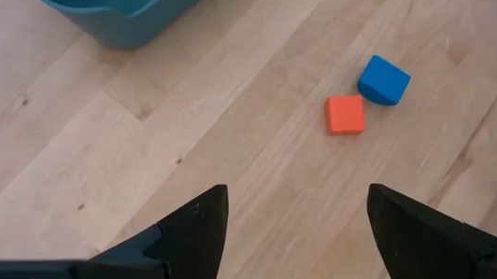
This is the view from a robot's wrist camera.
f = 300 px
### Give your best guess for how wide the red cube is. Reply in plain English.
The true width of the red cube is 0.031 metres.

### In this picture, how far from the camera is the blue block? Reply in plain English.
Measured from the camera, the blue block is 0.250 metres away.

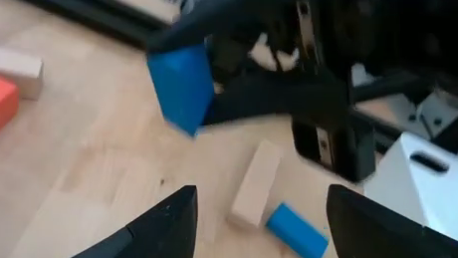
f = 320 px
### Give your best guess for how wide the block is. Reply in plain English.
The true width of the block is 0.024 metres.

### In this picture, how far from the camera is the block? Reply in plain English.
Measured from the camera, the block is 0.122 metres away.

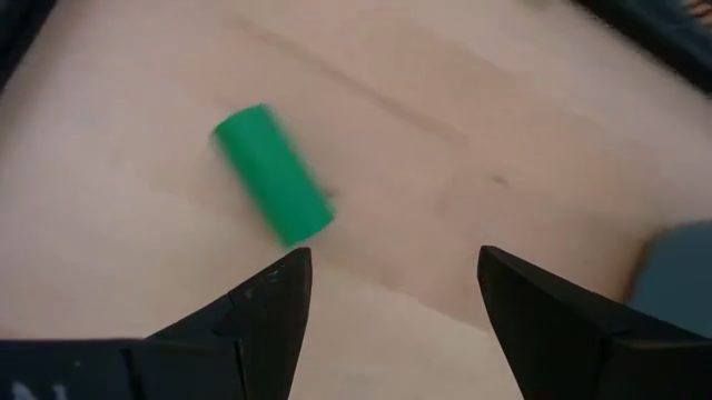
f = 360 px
### Give your best guess for how wide the green cylinder block is. Reply in plain English.
The true width of the green cylinder block is 0.026 metres.

### In this picture, how far from the camera is the green cylinder block? Reply in plain English.
Measured from the camera, the green cylinder block is 0.150 metres away.

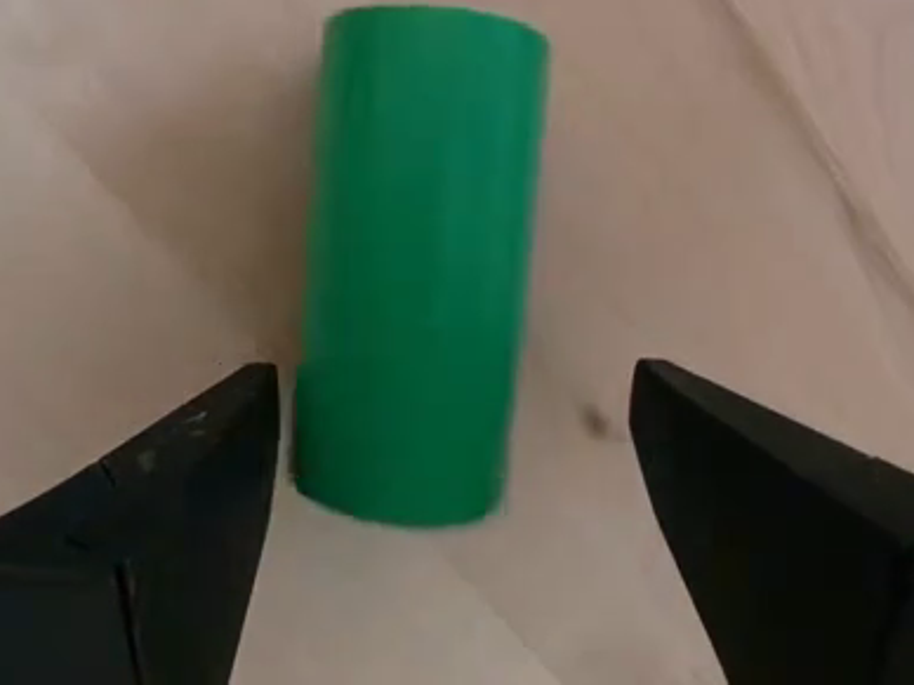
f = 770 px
### Give your best guess for how wide the small green wooden cylinder is. Reply in plain English.
The true width of the small green wooden cylinder is 0.028 metres.

### In this picture, how far from the camera is the small green wooden cylinder? Reply in plain English.
Measured from the camera, the small green wooden cylinder is 0.089 metres away.

